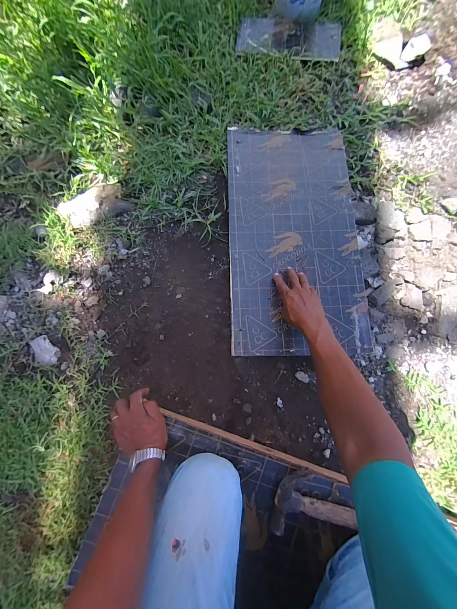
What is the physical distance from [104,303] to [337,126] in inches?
37.63

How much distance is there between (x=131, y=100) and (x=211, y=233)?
19.36 inches

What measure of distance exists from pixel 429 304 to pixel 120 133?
3.541ft

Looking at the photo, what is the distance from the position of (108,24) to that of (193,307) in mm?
964

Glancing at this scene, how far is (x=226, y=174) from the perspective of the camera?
0.770 metres

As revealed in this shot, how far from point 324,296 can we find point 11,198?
959 millimetres

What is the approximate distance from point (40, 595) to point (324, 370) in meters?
0.765

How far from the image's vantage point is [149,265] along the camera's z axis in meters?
0.684

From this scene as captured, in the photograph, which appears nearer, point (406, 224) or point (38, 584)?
point (38, 584)

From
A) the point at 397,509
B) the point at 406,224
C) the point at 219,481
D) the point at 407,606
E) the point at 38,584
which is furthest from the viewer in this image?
the point at 406,224

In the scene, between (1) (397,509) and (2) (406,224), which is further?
(2) (406,224)

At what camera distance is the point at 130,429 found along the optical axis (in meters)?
0.503

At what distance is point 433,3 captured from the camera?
38.17 inches

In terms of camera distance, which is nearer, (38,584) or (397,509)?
(397,509)

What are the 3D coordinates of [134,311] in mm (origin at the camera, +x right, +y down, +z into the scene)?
(-242, 18, 646)

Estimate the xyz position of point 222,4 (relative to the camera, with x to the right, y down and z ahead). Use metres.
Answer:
(-0.021, -1.070, 0.891)

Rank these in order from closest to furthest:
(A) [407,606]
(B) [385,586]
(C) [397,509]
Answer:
(A) [407,606] < (B) [385,586] < (C) [397,509]

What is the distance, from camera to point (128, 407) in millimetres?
528

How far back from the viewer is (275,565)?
535mm

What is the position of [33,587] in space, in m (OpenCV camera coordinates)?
(-0.415, 0.601, 0.531)

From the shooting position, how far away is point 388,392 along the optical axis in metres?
0.706

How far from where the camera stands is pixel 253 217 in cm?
72.3

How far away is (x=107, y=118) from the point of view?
801 millimetres
